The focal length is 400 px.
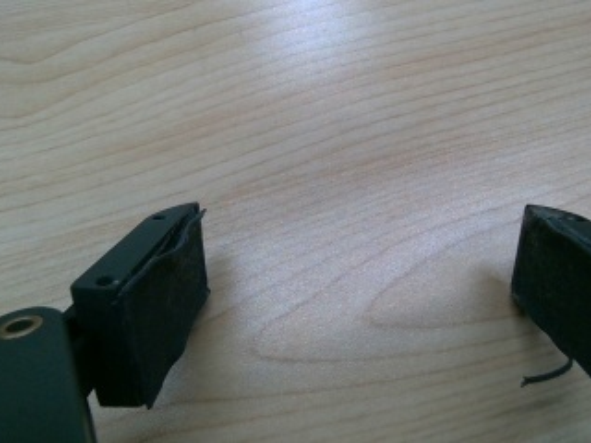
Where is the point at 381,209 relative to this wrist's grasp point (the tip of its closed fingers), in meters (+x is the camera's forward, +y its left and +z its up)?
(0.004, -0.008, 0.010)

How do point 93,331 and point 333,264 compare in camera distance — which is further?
point 333,264

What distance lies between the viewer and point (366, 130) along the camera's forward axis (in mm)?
128

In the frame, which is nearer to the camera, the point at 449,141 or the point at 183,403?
the point at 183,403

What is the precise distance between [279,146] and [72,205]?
0.064 m

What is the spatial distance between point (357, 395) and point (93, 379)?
0.186 ft

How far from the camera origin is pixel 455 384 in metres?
0.093

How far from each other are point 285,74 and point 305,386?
102 mm

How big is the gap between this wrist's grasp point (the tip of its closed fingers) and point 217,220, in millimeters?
40

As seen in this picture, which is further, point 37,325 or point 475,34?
point 475,34

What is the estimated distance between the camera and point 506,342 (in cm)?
9.7

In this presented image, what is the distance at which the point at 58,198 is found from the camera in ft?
0.401

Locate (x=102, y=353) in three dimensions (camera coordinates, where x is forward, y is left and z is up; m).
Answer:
(0.066, 0.031, -0.021)

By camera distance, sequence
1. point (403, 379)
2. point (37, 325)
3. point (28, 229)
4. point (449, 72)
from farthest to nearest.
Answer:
1. point (449, 72)
2. point (28, 229)
3. point (403, 379)
4. point (37, 325)

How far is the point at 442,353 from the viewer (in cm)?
9.7

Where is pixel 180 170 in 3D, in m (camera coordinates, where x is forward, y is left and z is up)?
(0.125, 0.035, 0.016)

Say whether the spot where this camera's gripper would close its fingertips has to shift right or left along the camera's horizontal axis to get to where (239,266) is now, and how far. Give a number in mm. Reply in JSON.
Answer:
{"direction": "left", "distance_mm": 32}

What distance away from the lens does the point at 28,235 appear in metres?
0.117

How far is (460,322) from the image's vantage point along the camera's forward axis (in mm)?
100

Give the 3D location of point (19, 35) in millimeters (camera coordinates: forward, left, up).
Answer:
(156, 104, 70)

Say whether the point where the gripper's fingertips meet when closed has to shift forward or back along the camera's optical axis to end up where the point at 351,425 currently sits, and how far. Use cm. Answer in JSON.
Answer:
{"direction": "back", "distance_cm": 2.1}

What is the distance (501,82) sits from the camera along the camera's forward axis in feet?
0.443

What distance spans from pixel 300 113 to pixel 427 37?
60 millimetres

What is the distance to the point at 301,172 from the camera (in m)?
0.122

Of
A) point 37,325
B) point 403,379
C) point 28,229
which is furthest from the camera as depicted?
point 28,229

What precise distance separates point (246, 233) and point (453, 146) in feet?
0.230

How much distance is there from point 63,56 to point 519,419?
18.3 centimetres
